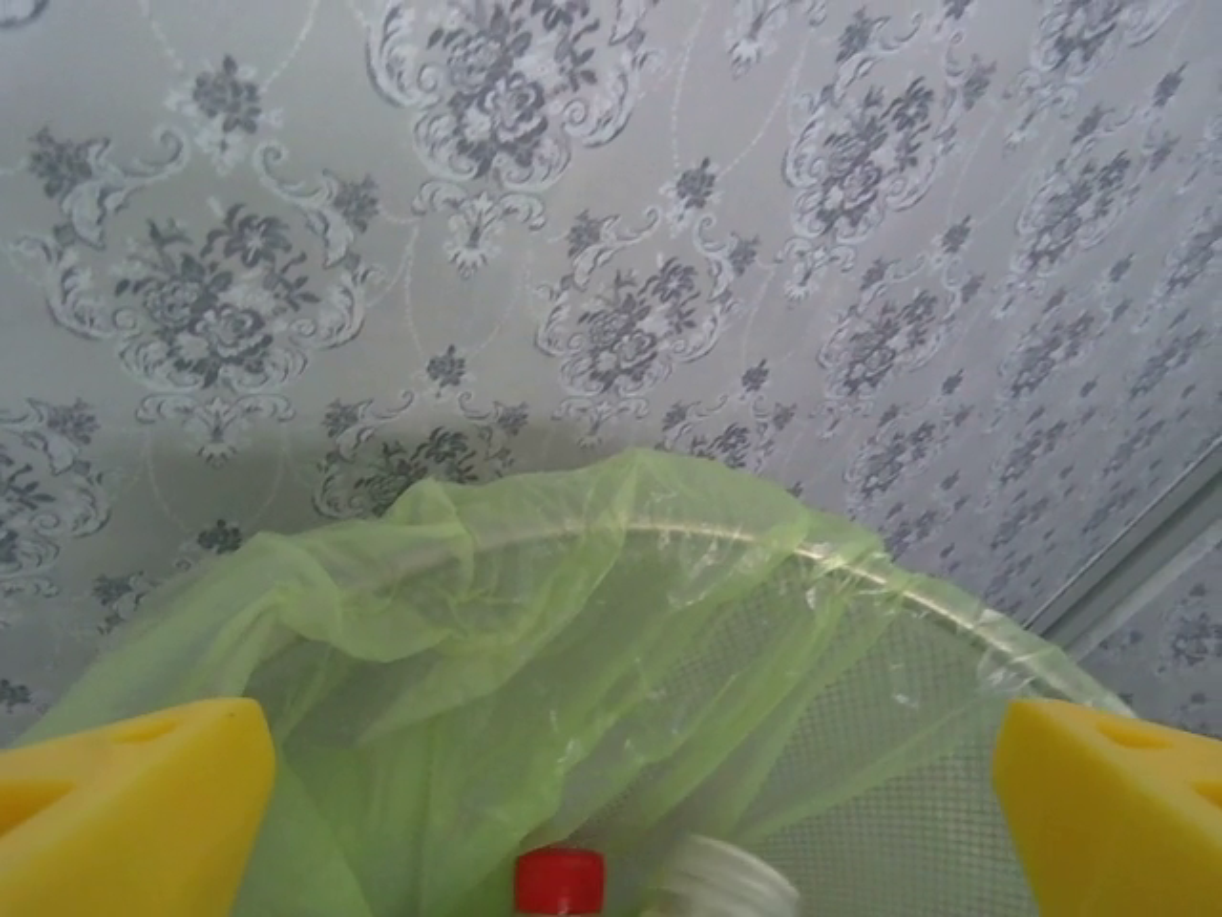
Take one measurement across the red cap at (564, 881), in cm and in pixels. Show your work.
Physical size ≈ 3.1 cm
Endpoints: (514, 881), (604, 881)
Apparent size = 604 − 514 = 90 px
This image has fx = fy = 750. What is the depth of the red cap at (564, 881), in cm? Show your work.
Distance = focal length × physical size / apparent size = 750 × 3.1 / 90 = 25.8 cm
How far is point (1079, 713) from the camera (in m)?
0.083
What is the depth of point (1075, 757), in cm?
7.7
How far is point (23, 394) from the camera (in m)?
0.171
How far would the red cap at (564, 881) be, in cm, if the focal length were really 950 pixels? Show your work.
Distance = focal length × physical size / apparent size = 950 × 3.1 / 90 = 32.7 cm
